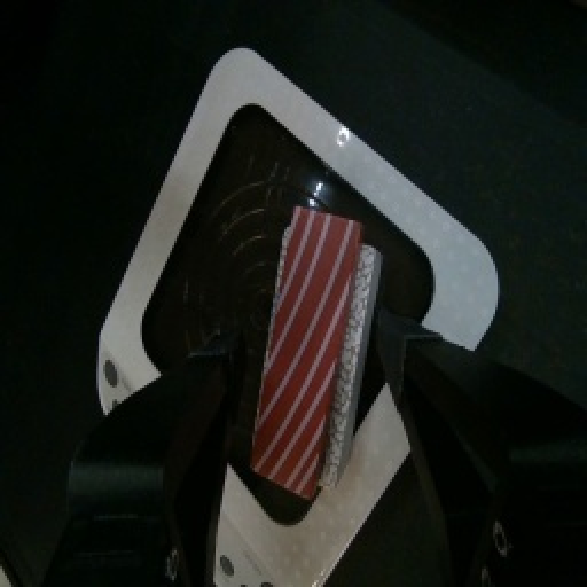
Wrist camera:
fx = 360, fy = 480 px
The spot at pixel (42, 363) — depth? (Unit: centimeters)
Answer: 25.1 cm
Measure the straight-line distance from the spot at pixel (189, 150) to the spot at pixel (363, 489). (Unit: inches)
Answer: 5.9 in
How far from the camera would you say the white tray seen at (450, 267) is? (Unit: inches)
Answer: 5.6 in
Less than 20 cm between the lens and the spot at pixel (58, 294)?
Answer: nope
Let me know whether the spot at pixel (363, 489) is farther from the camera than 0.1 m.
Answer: yep
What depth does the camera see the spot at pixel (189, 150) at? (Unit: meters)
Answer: 0.189 m
